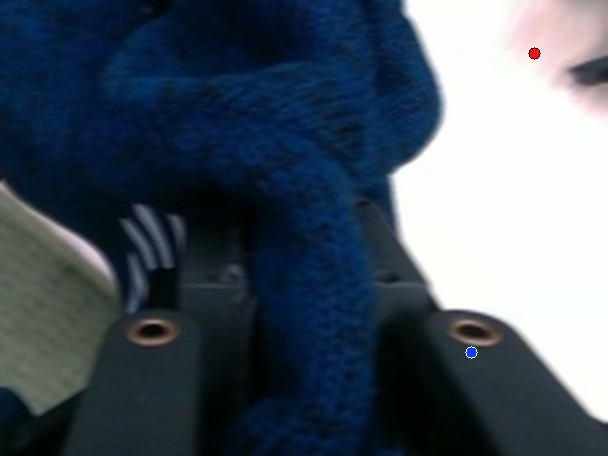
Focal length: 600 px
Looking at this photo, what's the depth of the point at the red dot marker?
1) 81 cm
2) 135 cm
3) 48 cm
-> 3) 48 cm
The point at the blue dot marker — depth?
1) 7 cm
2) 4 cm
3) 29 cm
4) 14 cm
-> 1) 7 cm
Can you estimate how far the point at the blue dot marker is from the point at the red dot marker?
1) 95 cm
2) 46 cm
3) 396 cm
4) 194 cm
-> 2) 46 cm
